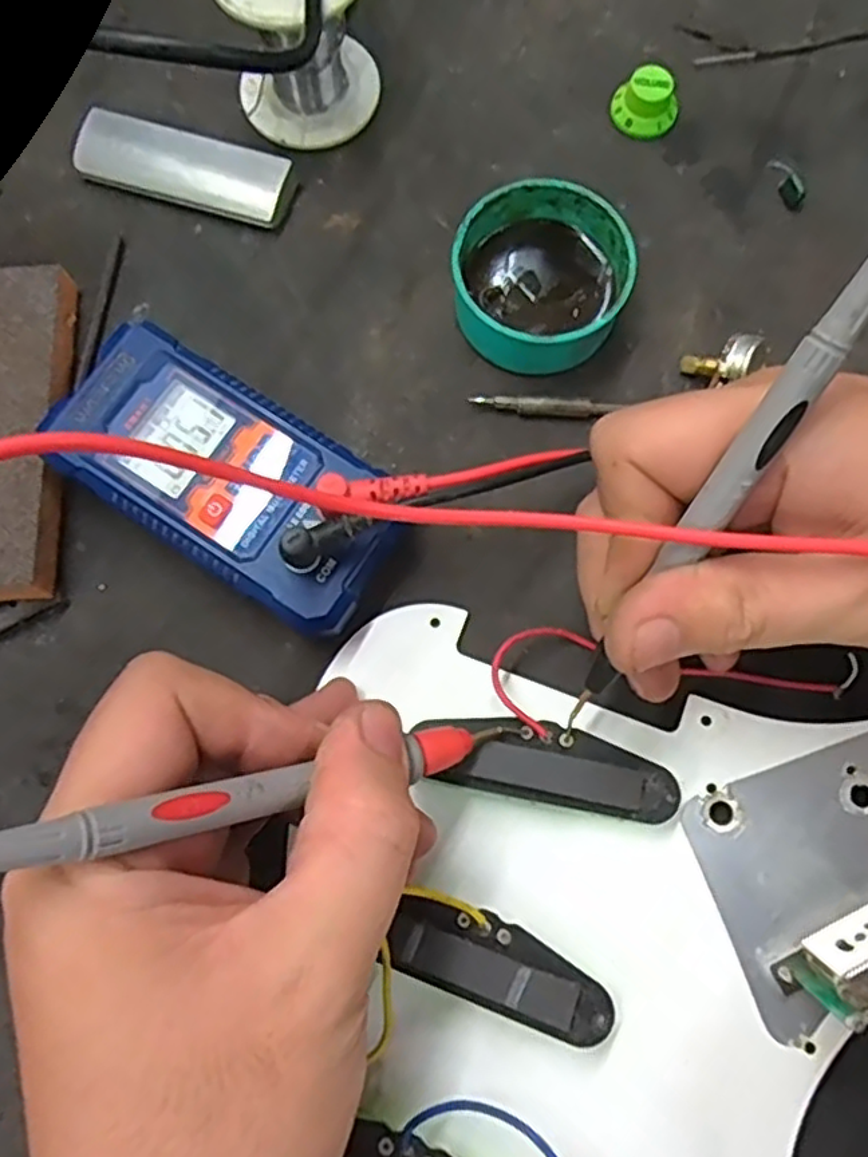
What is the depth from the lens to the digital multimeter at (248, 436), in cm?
25.3
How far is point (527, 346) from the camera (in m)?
0.26
